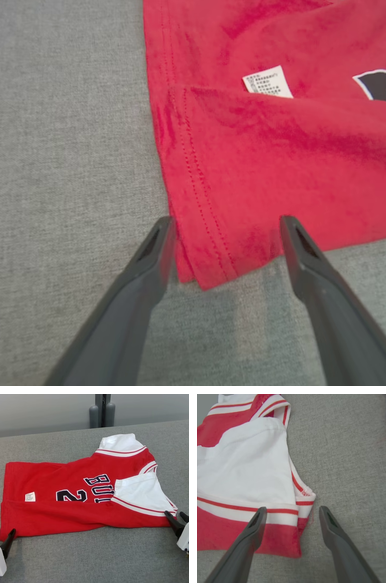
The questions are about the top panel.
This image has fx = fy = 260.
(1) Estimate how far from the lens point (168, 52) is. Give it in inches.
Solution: 7 in
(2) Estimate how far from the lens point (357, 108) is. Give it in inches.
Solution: 6 in
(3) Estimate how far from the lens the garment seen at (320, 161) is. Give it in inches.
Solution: 6 in
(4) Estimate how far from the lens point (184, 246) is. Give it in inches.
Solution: 5 in
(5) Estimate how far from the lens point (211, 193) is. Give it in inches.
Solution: 5 in
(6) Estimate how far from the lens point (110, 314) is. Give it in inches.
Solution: 3 in
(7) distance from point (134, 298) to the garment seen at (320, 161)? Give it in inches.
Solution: 5 in
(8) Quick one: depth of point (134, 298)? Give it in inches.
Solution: 3 in
